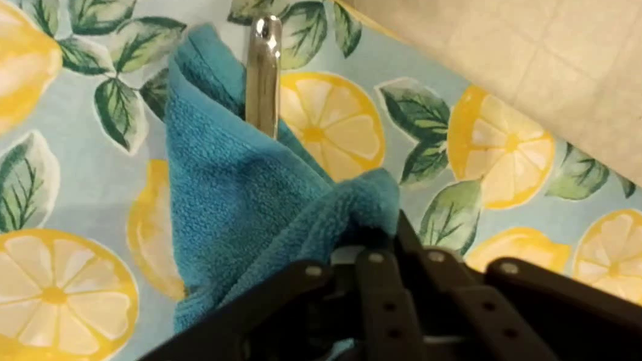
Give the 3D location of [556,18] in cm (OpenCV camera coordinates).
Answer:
(55.6, -38.3, 108.4)

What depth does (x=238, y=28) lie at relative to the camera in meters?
0.22

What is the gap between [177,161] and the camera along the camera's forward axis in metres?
0.21

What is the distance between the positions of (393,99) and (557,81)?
104.5 centimetres

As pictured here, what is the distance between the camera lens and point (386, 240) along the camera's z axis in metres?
0.14

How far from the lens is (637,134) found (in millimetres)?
1194

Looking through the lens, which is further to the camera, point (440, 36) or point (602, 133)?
point (602, 133)

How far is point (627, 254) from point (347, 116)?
0.684ft

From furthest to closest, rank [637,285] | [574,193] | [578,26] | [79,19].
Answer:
1. [578,26]
2. [637,285]
3. [574,193]
4. [79,19]

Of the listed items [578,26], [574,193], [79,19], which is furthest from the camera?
[578,26]

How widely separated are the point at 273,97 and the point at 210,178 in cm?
5.0

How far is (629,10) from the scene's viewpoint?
111.9cm

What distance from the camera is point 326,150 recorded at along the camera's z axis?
0.769 ft

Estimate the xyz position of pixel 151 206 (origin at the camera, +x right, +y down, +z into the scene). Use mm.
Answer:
(-83, 13, 215)

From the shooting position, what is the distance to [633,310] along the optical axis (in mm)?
105

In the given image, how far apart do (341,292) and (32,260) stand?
16.4 centimetres

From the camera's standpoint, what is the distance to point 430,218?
255mm

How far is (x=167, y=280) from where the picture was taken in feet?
0.73

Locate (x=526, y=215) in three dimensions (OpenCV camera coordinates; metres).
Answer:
(0.122, 0.021, 0.271)

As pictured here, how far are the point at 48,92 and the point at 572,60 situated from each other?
47.24 inches

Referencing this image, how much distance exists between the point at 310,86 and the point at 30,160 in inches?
5.37

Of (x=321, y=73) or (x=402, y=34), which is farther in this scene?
(x=402, y=34)

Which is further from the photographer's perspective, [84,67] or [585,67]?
[585,67]
